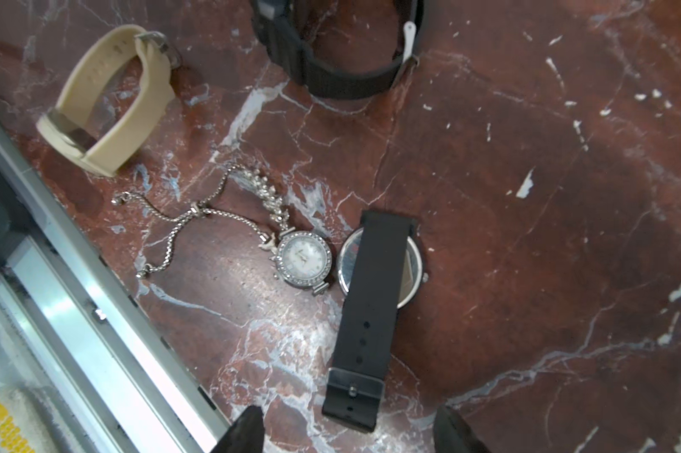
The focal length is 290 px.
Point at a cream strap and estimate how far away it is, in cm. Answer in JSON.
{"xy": [116, 142], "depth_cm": 13.7}
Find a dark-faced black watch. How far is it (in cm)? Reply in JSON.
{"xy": [323, 83], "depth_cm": 12.6}
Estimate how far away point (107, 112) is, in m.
0.166
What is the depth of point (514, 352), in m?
0.129
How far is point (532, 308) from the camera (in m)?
0.128
